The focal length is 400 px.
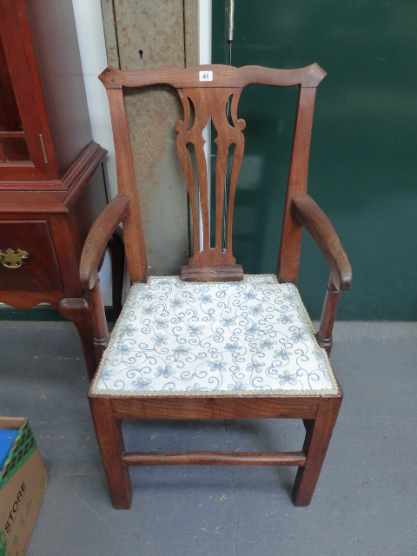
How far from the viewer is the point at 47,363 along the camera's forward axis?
160cm

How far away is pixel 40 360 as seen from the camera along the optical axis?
1.61 meters

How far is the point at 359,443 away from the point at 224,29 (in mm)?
1337

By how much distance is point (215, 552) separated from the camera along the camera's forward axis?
1039mm

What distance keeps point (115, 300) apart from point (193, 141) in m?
0.73

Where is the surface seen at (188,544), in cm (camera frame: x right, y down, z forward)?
(-5, 70, 106)

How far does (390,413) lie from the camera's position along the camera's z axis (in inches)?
54.7

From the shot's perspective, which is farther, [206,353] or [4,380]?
[4,380]

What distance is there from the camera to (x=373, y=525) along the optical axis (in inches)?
43.1

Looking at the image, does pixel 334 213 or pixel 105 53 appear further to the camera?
pixel 334 213

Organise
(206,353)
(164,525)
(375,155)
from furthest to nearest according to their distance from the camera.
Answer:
(375,155)
(164,525)
(206,353)

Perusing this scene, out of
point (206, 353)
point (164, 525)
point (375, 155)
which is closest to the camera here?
point (206, 353)

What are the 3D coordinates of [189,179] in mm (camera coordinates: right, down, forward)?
(-53, -277, 1136)

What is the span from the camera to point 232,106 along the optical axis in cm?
106

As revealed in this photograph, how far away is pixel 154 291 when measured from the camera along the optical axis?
1.12 m

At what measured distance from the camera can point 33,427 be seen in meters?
1.35

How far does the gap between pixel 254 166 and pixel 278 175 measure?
0.09 m

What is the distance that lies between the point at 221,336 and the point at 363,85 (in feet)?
3.06

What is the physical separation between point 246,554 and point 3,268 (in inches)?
38.3

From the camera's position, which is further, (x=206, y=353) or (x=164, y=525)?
(x=164, y=525)

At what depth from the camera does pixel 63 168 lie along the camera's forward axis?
3.35 ft

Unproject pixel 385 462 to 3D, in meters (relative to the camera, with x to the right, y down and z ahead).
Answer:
(0.54, 0.57, 1.24)

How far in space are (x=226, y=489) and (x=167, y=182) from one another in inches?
36.8
